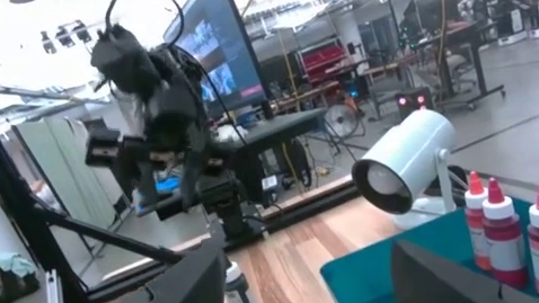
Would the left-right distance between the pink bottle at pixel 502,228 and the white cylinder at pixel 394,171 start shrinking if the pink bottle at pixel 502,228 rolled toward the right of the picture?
no
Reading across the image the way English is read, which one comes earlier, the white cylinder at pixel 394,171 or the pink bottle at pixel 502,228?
the white cylinder
